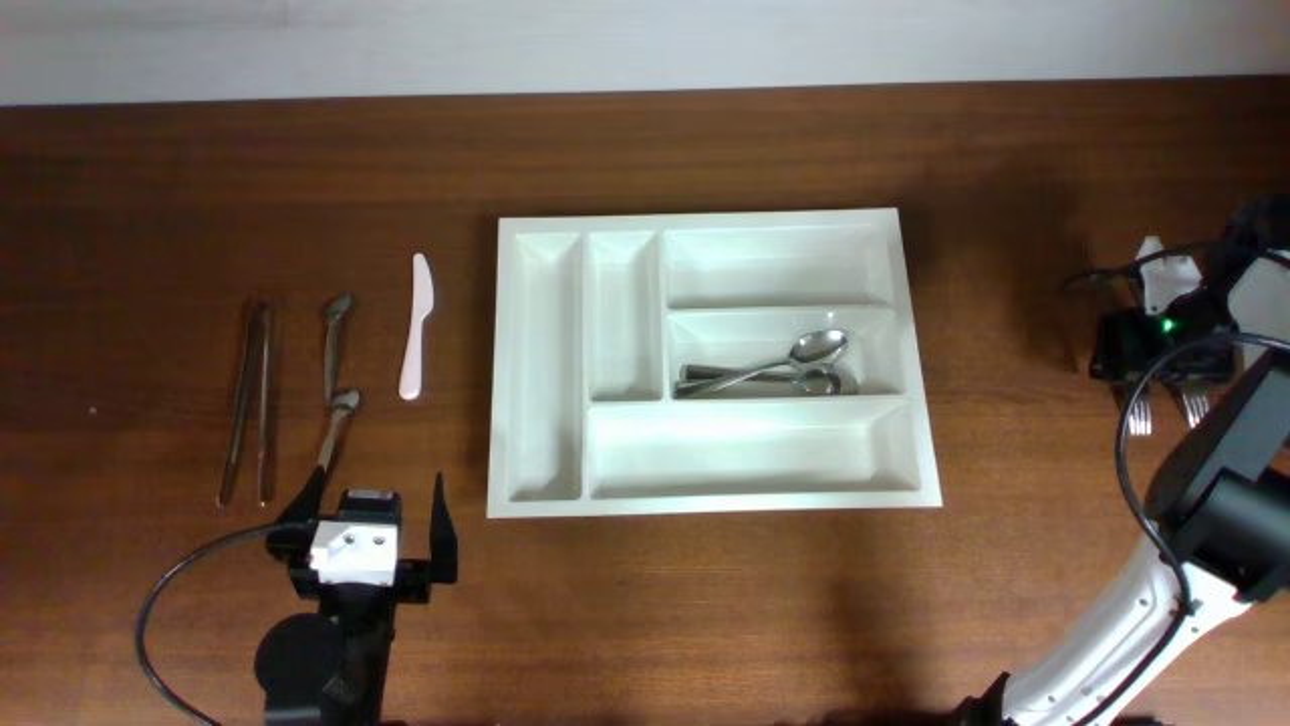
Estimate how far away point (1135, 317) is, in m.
0.87
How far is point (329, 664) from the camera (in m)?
0.58
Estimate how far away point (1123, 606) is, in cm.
60.4
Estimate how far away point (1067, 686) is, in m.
0.64
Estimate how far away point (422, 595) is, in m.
0.73
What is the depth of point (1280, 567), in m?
0.54
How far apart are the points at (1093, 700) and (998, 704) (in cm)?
8.3
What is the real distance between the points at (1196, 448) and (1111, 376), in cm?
33.0
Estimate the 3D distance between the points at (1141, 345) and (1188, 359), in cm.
4.2
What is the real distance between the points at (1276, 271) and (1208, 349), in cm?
17.0
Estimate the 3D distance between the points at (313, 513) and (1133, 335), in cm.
75.3
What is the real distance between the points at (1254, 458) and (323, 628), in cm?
57.9
